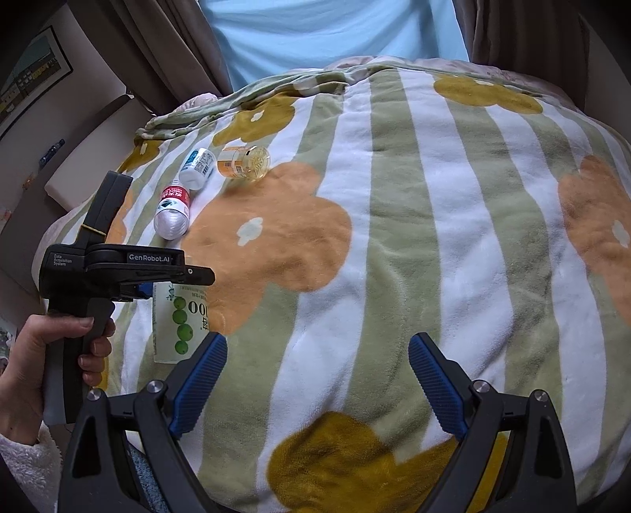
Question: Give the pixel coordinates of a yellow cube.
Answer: Not in view

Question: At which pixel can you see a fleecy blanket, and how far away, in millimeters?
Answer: <394, 221>, 252 mm

